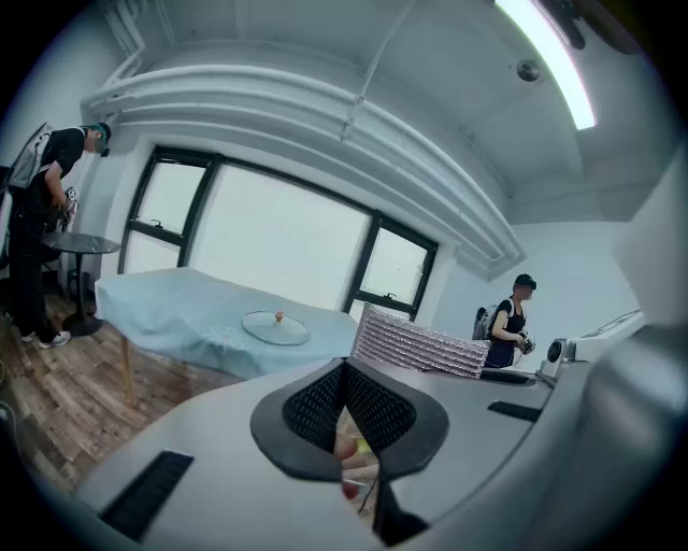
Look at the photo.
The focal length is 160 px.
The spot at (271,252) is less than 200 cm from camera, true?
Yes.
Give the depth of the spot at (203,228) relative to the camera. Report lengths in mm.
1258 mm.
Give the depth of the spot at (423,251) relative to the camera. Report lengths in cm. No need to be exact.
189 cm.
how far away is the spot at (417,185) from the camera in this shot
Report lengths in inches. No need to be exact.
51 in.
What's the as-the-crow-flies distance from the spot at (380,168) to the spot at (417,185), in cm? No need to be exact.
38 cm.
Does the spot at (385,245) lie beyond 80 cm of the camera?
Yes.
